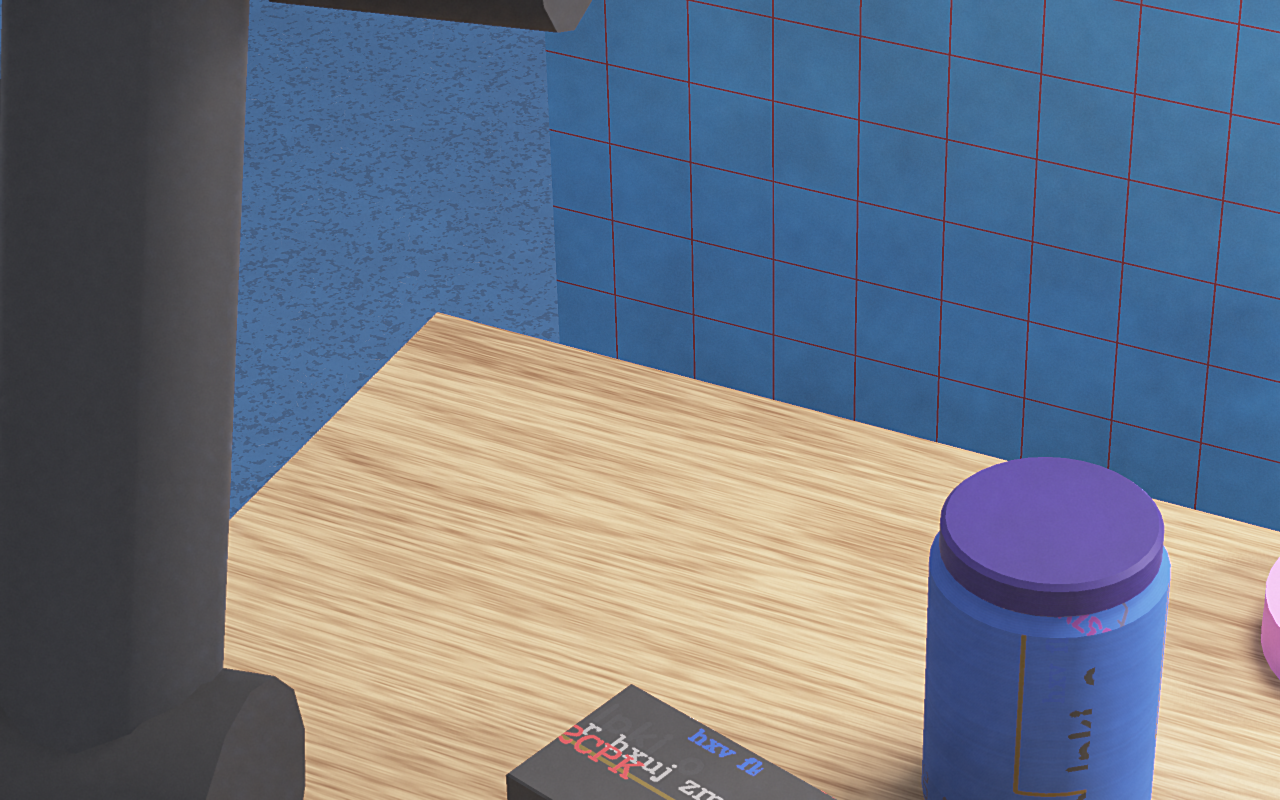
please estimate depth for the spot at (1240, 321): 58.8 in
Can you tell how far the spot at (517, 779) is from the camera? 45.1 in
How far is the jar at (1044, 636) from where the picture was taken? 44.8 in
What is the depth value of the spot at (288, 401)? 111.6 in
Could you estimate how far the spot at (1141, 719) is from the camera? 46.4 in
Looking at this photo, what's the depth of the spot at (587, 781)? 45.0 in
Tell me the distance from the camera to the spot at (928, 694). 47.2 in
